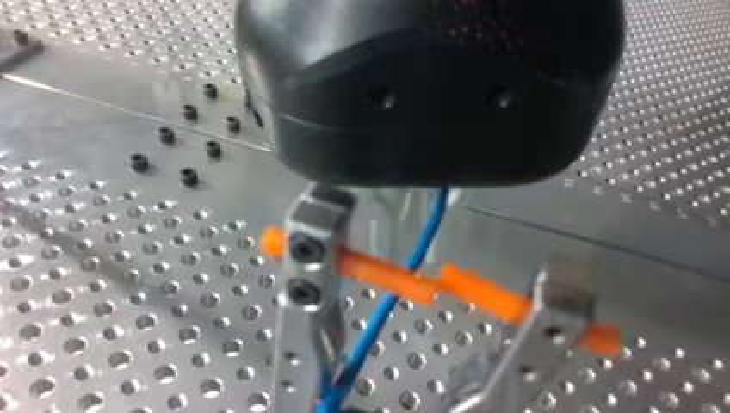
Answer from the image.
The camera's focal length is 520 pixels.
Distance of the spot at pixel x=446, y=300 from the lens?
Approximately 27.0 centimeters

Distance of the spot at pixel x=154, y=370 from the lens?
Approximately 21.6 centimeters

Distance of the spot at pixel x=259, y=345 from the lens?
Approximately 23.2 centimeters

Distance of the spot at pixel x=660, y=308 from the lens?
Approximately 29.0 centimeters

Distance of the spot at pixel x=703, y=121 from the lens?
Approximately 46.3 centimeters

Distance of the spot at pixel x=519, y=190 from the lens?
Approximately 34.9 centimeters

